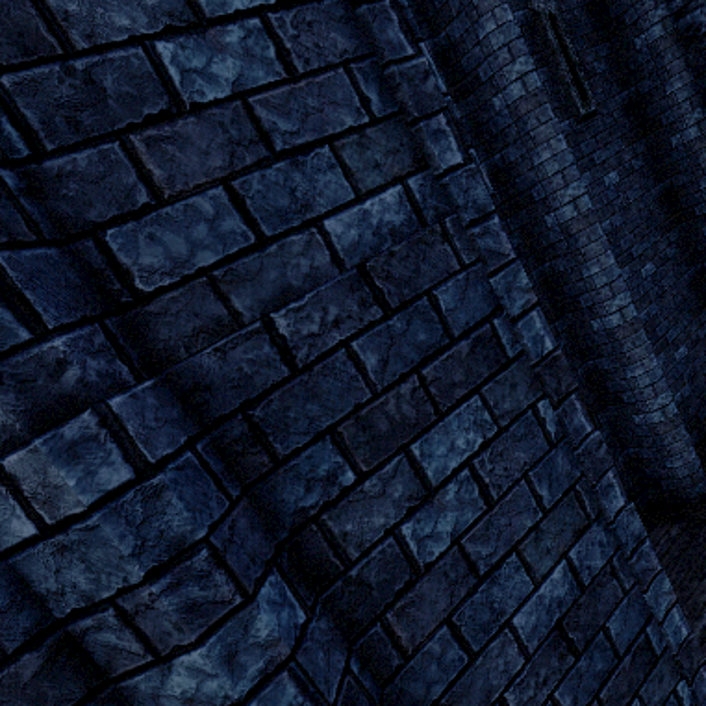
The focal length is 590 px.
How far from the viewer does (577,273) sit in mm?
7657

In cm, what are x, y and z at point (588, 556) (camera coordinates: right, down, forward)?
(94, 82, 217)

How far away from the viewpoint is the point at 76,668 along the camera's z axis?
1369 millimetres

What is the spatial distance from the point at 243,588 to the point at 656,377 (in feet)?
24.8

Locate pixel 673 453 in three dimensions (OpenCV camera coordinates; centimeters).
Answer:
(451, 140, 770)

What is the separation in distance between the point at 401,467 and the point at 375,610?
448 mm

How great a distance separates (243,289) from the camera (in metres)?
1.74

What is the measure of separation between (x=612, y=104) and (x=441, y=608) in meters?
9.52

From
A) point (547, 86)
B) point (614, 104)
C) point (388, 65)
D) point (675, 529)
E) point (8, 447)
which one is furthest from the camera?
point (614, 104)

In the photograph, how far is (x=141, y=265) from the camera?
5.36 feet

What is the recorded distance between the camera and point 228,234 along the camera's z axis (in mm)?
1755

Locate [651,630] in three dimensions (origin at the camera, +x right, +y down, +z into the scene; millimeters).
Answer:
(1293, 1205, 2277)

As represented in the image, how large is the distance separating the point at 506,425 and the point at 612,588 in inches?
34.2

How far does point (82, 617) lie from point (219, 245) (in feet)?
3.25

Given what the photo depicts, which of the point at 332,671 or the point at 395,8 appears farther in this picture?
the point at 395,8

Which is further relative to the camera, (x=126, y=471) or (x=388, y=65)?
(x=388, y=65)

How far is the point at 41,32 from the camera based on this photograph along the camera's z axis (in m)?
1.64

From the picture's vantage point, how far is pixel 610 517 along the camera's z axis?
2.25 metres

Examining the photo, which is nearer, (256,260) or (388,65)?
(256,260)

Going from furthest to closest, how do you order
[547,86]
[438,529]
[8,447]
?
[547,86], [438,529], [8,447]

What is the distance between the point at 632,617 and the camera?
2237 mm

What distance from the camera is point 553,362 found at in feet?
7.37

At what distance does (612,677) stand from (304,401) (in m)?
1.71
